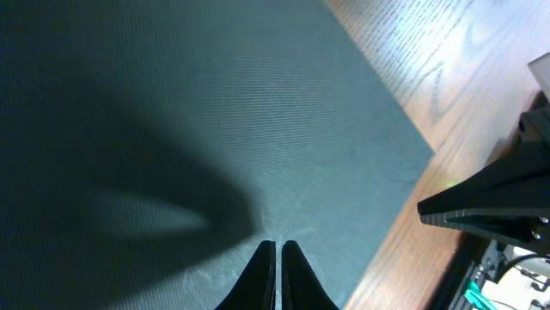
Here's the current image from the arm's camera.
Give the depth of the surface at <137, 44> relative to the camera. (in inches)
5.7
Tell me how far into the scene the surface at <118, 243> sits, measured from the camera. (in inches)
5.9
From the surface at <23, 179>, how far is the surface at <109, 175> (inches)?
1.3
